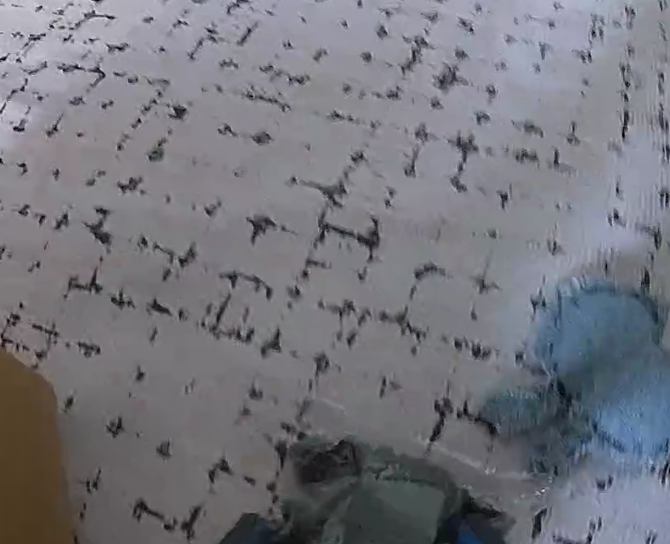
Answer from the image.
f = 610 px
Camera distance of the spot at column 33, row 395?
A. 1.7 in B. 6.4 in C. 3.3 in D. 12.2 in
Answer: B
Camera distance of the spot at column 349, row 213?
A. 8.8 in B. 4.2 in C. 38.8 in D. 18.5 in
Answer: A
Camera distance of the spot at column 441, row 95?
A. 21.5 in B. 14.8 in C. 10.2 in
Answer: C
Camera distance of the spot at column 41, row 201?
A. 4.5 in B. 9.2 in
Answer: B
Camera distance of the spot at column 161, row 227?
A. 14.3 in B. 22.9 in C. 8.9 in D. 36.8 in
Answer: C
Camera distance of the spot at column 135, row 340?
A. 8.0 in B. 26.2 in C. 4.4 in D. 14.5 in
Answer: A
